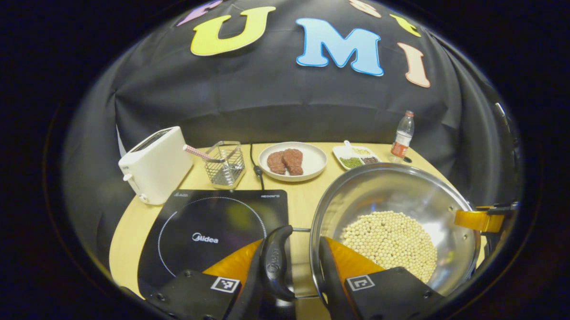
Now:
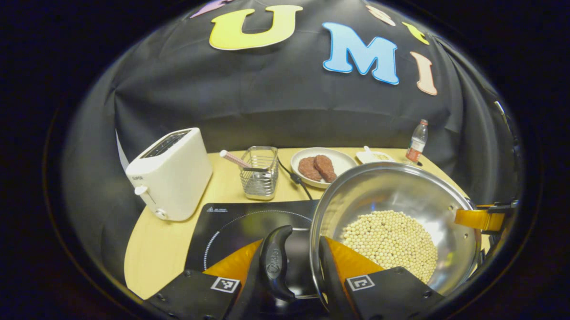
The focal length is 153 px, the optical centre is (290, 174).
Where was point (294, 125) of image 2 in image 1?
[270, 120]
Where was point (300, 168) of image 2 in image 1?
[268, 161]
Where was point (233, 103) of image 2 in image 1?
[213, 102]
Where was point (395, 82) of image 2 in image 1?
[379, 73]
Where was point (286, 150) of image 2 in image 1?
[260, 145]
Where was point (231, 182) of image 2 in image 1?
[205, 174]
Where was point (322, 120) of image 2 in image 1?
[297, 115]
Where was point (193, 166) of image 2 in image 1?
[172, 159]
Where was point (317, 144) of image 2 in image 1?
[292, 139]
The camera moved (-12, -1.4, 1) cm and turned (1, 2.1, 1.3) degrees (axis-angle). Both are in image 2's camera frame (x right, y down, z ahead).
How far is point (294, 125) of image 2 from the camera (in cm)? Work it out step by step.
Match in image 1: (270, 120)
Lens distortion: too large to triangulate
Estimated depth ≈ 54.0 cm
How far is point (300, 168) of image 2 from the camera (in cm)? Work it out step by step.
Match in image 1: (268, 161)
Lens distortion: small
Without the rotation = (268, 161) rotated by (-1, -2.1, -1.3) degrees = (262, 164)
Shift in x = 262 − 300 = -38 px
Pixels from centre = 262 − 290 = -28 px
Depth = (focal length × move right − pixels from centre × move ahead) ÷ shift = (153 × (-12) − (-28) × 1) ÷ (-38) = (-1836 − (-28)) ÷ (-38) = -1808 ÷ (-38) = 47.6 cm
